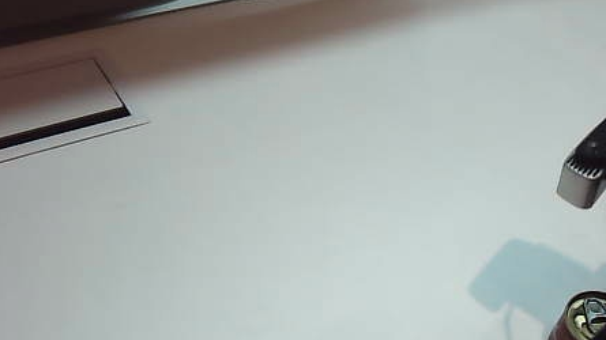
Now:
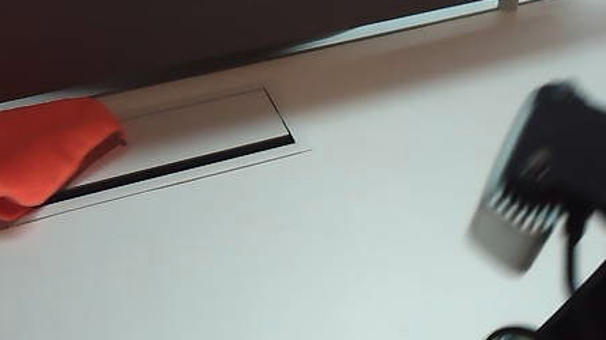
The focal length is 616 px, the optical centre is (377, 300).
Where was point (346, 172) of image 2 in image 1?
[192, 145]
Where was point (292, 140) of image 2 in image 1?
[127, 113]
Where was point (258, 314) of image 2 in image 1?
[99, 301]
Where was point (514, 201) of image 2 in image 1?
moved
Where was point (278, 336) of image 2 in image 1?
[123, 322]
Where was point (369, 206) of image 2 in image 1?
[218, 180]
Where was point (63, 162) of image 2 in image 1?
out of view
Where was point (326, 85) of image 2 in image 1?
[165, 53]
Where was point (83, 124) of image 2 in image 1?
out of view
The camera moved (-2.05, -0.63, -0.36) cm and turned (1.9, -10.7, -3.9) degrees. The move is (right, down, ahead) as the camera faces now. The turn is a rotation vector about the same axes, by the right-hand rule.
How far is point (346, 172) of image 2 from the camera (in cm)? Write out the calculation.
In image 1: (192, 145)
Lens distortion: small
Without the rotation = (192, 145) rotated by (-1.9, 10.7, 3.9) degrees = (323, 164)
Disparity in x = 323 − 346 = -23 px
Pixels from centre = 323 − 377 = -54 px
Depth = (focal length × move right − pixels from centre × move ahead) / disparity = (616 × (-2.05) − (-54) × (-0.36)) / (-23) = (-1262.8 − 19.44) / (-23) = -1282.24 / (-23) = 55.7 cm
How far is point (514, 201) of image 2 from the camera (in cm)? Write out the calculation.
In image 1: it moved, so can't triangulate
Estimated depth ≈ 19.6 cm
